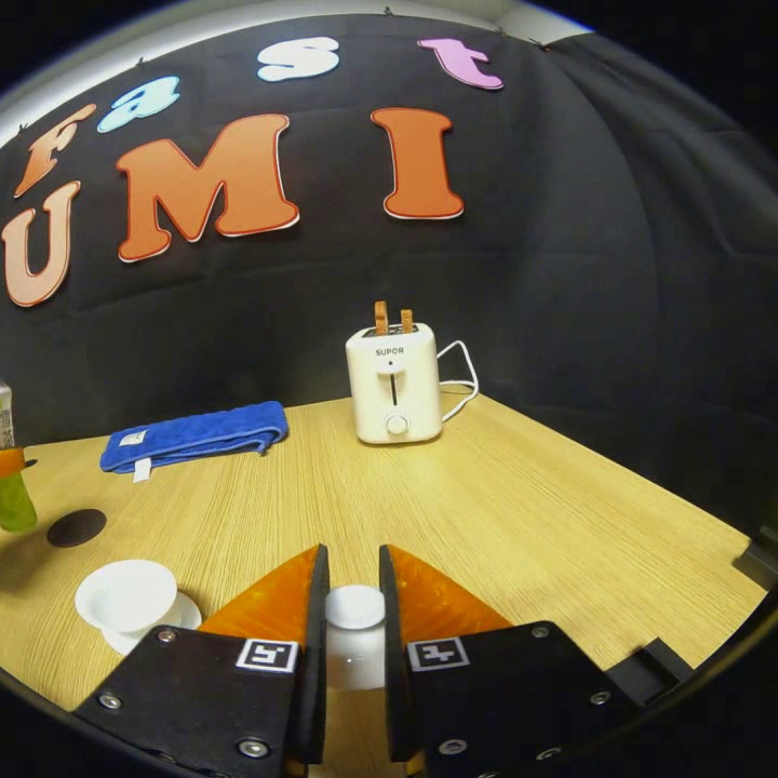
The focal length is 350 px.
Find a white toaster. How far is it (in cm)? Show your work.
Pixel: (391, 360)
Edges: (350, 381), (438, 374)
Apparent size = √((438 − 350)² + (381 − 374)²) = 88 px
Real size ≈ 12.9 cm
Depth = focal length × real size / apparent size = 350 × 12.9 / 88 = 51.3 cm
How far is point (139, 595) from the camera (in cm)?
16.1
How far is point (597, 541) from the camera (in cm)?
21.7
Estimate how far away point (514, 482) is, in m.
0.348
